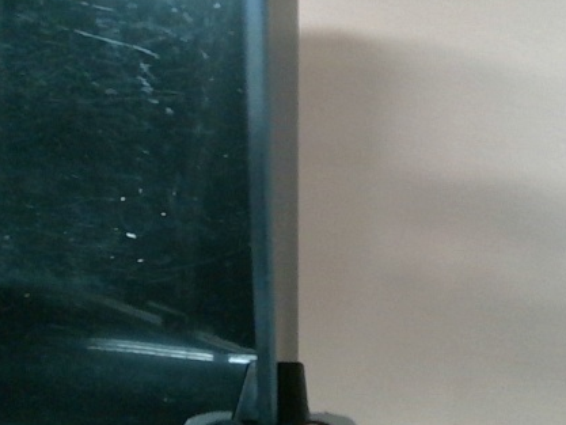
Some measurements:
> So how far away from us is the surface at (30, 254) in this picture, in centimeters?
About 23.8 centimeters.
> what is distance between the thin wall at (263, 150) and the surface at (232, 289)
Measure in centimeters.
Just about 13.1 centimeters.
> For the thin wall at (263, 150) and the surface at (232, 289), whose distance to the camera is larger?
Farther: the surface at (232, 289)
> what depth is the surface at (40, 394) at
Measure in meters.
I'd estimate 0.253 meters.
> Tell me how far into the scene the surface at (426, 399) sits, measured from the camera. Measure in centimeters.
About 36.2 centimeters from the camera.
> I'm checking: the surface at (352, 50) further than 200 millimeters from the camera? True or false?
True
